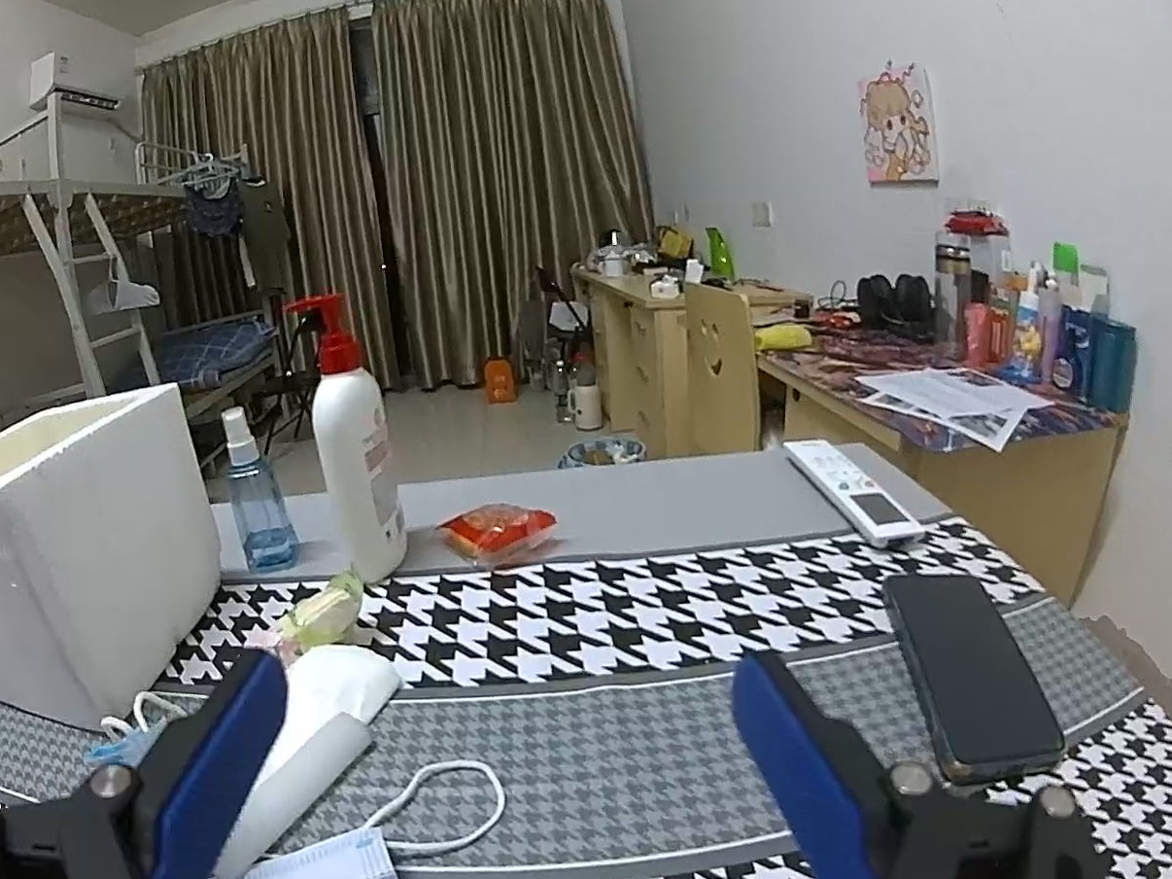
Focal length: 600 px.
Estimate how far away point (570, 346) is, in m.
3.172
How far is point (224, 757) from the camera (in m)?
0.081
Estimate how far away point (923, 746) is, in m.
0.217
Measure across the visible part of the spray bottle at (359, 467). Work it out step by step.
True span ≈ 19.9 cm
Edge pixels: (320, 295), (384, 577)
Span in the image = √((384 − 320)² + (577 − 295)²) = 289 px
